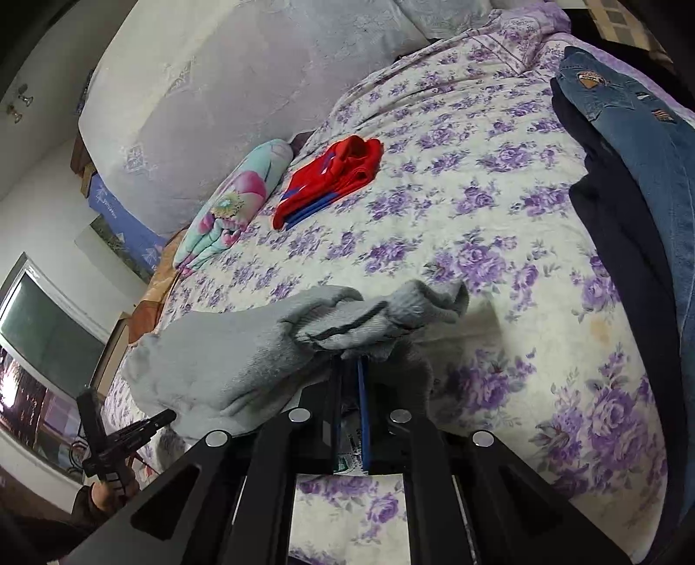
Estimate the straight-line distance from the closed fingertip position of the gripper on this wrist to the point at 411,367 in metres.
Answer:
0.04

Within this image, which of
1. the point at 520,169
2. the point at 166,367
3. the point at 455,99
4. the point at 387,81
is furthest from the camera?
the point at 387,81

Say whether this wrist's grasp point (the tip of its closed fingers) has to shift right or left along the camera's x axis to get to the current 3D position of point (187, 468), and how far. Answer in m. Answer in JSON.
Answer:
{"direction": "left", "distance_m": 0.044}

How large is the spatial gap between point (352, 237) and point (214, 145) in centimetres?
89.8

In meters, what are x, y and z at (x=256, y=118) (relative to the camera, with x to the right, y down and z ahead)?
(-0.327, -0.627, 0.755)

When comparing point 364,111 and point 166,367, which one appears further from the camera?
point 364,111

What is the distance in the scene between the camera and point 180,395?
299mm

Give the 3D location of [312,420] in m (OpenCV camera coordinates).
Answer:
(-0.012, 0.040, 0.078)

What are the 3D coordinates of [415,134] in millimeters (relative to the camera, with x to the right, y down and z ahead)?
(121, -294, 415)

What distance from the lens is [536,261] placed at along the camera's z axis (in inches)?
6.17

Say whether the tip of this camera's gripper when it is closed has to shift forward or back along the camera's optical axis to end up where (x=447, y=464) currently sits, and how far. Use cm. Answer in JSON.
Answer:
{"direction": "back", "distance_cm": 7.4}

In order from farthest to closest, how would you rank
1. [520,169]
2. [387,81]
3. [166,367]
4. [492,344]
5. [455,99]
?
1. [387,81]
2. [455,99]
3. [166,367]
4. [520,169]
5. [492,344]

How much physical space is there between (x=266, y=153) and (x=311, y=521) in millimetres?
915

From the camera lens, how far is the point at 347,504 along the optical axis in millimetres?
132

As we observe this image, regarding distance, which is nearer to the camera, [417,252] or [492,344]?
[492,344]

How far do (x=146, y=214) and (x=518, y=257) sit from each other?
1.53 metres

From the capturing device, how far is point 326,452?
67 mm

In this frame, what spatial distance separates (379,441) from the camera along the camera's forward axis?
70 mm

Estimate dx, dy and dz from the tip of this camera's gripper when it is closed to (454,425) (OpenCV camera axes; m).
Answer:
(0.060, 0.038, 0.003)

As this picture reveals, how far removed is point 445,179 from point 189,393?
16.42 inches

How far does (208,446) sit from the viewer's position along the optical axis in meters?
0.06

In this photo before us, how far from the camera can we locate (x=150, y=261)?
1434 millimetres

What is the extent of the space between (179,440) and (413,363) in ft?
1.18

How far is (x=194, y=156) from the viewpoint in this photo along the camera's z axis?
0.86 m

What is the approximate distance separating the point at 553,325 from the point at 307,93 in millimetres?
899

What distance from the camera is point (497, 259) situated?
0.592 feet

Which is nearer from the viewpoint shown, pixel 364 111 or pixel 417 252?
pixel 417 252
